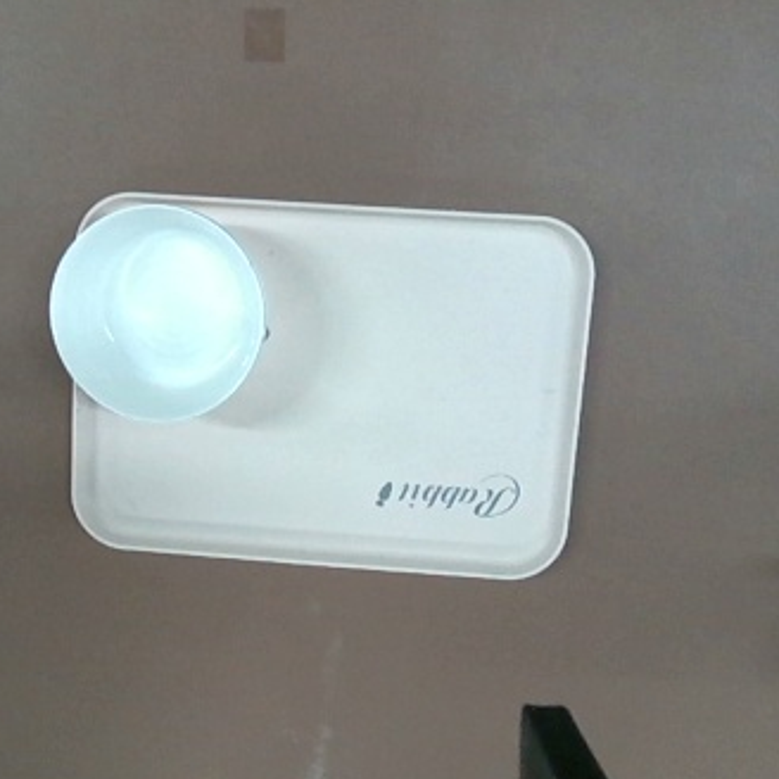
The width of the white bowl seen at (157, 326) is 5 inches.
